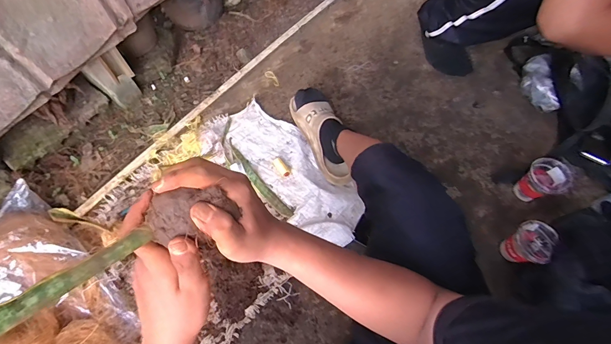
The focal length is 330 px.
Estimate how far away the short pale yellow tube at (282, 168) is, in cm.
91.1
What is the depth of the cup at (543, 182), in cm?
84.9
